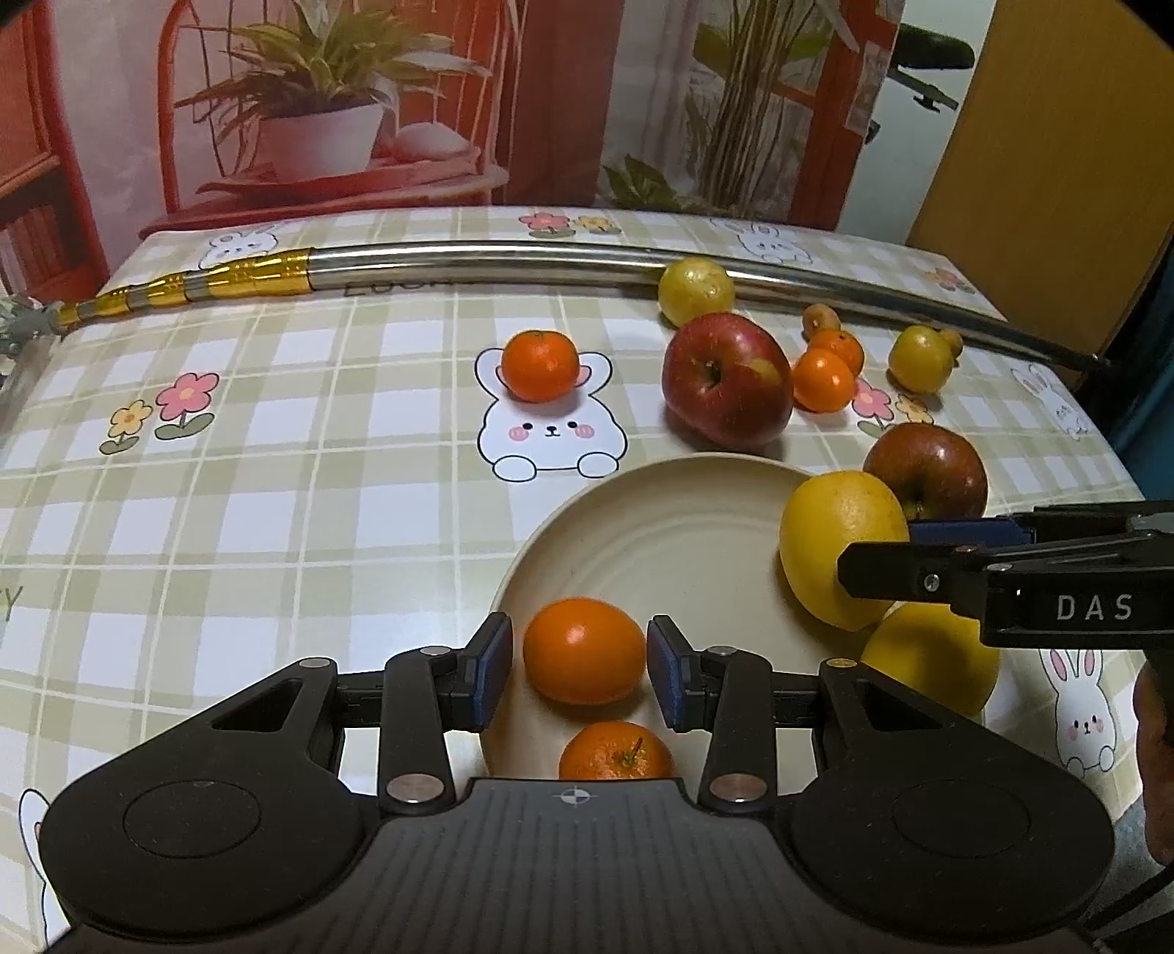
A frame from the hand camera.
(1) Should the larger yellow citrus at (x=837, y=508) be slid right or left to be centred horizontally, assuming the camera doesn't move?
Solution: Left.
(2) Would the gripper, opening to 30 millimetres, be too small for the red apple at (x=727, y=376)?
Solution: Yes.
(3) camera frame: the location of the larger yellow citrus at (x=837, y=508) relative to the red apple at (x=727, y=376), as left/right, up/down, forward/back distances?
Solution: Right: 25 millimetres, down: 56 millimetres and back: 53 millimetres.
